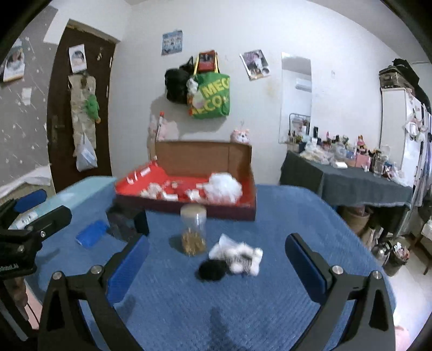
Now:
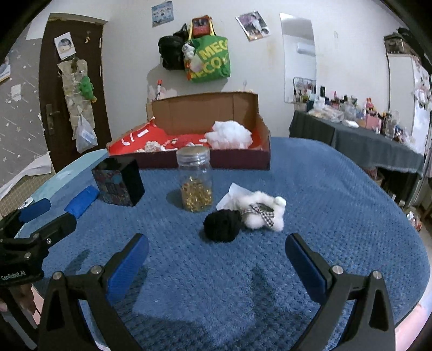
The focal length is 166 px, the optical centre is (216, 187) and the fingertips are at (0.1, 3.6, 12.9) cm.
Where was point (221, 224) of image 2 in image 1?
[211, 268]
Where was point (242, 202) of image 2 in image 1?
[228, 252]
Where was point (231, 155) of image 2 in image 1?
[223, 209]
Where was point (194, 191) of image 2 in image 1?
[192, 241]
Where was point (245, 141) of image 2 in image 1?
[236, 194]
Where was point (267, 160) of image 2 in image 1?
[253, 214]
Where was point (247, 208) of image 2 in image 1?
[232, 258]
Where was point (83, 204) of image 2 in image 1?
[94, 237]
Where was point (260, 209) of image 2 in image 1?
[241, 258]
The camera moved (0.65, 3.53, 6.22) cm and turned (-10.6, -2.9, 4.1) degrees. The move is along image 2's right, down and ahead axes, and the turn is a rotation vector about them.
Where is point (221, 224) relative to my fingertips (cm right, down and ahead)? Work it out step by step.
Match in image 1: (211, 268)
Lens distortion: small
Corrected for the turn = (211, 268) rotated by (10.6, 2.9, -4.1) degrees = (224, 233)
Disparity in y = 233 - 224 = 9 px, too small to triangulate
Estimated depth ≈ 16.0 cm
Right of the camera = (x - centre x) · depth / focal length = (221 - 216) · 16.0 / 166 = 0.5 cm
Down from the camera = (y - centre y) · depth / focal length = (224 - 187) · 16.0 / 166 = 3.6 cm
Offset = (right, down, depth) - fingertips = (0.5, 3.6, 16.0) - (0.1, 3.6, 12.9) = (0.4, 0.0, 3.1) cm
Between the fingers? no
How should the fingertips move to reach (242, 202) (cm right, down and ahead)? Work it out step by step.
Match in image 1: (228, 252)
Lens distortion: too large to triangulate
Estimated depth ≈ 19.1 cm
Right of the camera = (x - centre x) · depth / focal length = (242 - 216) · 19.1 / 166 = 3.0 cm
Down from the camera = (y - centre y) · depth / focal length = (202 - 187) · 19.1 / 166 = 1.7 cm
Offset = (right, down, depth) - fingertips = (3.0, 1.7, 19.1) - (0.1, 3.6, 12.9) = (2.9, -1.9, 6.2) cm
Between the fingers? no
